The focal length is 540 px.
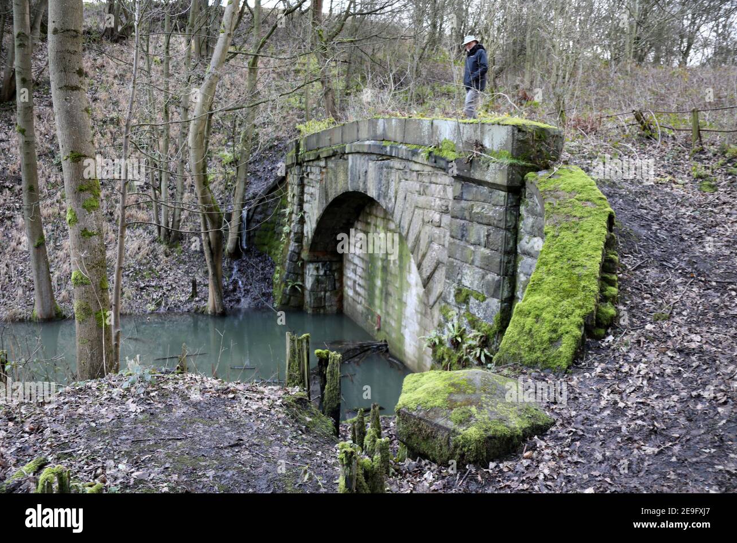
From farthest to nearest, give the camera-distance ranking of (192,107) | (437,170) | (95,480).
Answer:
(192,107), (437,170), (95,480)

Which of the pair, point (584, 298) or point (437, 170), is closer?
point (584, 298)

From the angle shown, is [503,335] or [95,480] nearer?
[95,480]

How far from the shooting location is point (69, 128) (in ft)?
16.6

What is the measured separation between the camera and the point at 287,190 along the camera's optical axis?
13479 mm

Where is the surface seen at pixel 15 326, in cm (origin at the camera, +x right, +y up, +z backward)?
(-699, -108, -1070)

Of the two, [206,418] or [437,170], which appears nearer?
[206,418]

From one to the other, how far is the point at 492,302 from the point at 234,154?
10303 mm

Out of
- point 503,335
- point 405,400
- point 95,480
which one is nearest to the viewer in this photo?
point 95,480

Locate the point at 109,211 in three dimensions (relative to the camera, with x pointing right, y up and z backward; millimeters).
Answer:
(-6882, 1603, -14394)

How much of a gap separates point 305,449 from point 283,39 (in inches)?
701

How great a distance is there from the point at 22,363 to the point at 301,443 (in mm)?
3110

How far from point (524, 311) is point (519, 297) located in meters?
0.66

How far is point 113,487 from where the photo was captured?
120 inches

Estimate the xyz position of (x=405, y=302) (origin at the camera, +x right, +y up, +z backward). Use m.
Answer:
(0.65, -0.54, -9.60)

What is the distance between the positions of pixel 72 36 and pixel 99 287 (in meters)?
2.36

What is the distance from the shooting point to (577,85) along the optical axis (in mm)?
10643

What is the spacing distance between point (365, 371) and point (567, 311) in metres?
5.41

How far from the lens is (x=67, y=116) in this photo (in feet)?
16.6

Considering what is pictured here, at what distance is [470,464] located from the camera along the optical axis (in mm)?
3629

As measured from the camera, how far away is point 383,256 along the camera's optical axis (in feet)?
35.3

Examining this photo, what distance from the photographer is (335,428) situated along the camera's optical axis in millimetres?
5478

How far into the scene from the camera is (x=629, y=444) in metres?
3.38
